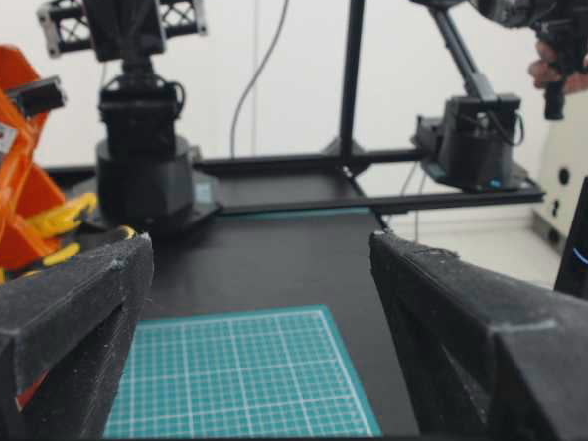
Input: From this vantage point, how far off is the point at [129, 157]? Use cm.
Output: Depth: 79.1 cm.
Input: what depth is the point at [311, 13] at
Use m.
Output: About 1.844 m.
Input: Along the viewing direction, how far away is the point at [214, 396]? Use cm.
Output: Its depth is about 57.7 cm.
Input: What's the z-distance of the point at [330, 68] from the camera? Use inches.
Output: Approximately 76.0 in.
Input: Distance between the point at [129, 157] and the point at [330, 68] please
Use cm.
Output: Around 124.3 cm, point to point.
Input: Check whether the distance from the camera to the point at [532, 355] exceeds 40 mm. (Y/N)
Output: Y
